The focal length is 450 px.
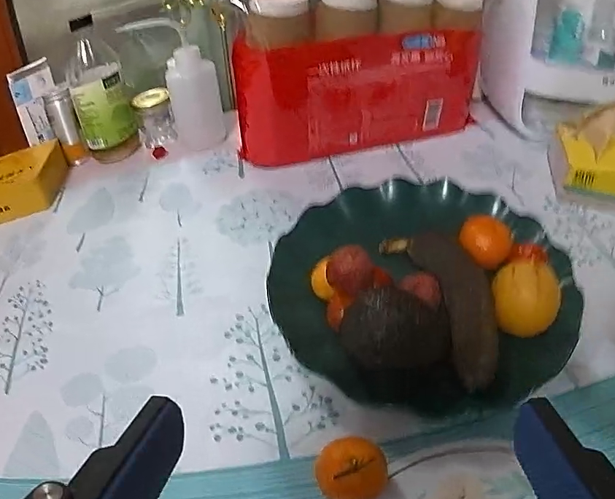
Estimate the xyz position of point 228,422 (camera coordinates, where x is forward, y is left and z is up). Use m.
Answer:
(0.274, 0.053, -0.111)

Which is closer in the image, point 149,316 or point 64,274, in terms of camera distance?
point 149,316

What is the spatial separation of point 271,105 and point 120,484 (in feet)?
1.31

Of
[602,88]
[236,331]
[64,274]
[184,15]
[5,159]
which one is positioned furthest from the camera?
[184,15]

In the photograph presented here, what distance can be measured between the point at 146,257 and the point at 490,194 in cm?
32.4

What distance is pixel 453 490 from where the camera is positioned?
0.23m

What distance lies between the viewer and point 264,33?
375mm

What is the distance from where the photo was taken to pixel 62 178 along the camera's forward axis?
52.5 centimetres

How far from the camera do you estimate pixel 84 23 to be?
0.44 m

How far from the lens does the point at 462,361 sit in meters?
0.26

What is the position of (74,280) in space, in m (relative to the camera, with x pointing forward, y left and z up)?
(0.386, 0.223, -0.026)

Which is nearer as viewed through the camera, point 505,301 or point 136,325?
point 505,301

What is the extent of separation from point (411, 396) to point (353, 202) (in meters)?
0.20

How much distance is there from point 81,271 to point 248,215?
0.570ft

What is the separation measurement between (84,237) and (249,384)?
263 millimetres

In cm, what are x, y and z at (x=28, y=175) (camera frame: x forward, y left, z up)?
(46.0, 33.7, 9.3)

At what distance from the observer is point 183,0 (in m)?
0.55

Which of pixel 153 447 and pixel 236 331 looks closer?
pixel 153 447

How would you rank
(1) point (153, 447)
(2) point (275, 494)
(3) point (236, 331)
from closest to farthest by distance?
(1) point (153, 447), (2) point (275, 494), (3) point (236, 331)

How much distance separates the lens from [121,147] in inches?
21.35

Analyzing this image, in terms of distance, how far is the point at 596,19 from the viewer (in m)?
0.45

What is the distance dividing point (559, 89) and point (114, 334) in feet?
1.74

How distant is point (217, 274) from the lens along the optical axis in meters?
0.38
